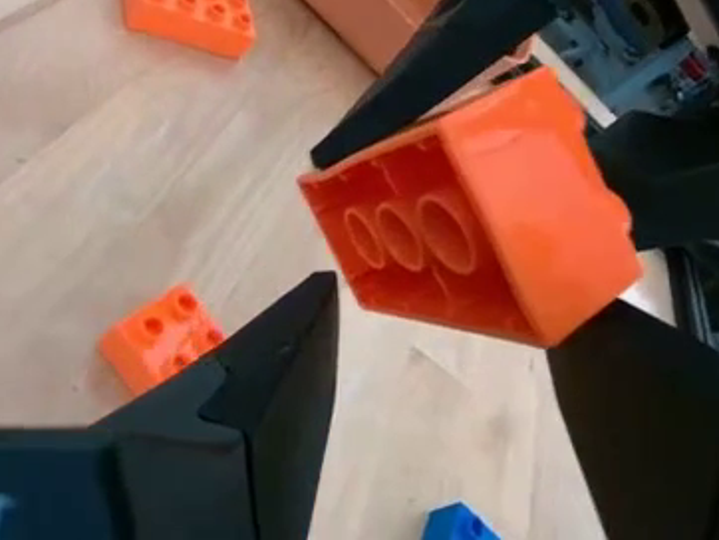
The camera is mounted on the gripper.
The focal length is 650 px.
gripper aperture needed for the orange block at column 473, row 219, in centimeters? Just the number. 3.2
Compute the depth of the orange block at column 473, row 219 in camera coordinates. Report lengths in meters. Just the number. 0.087
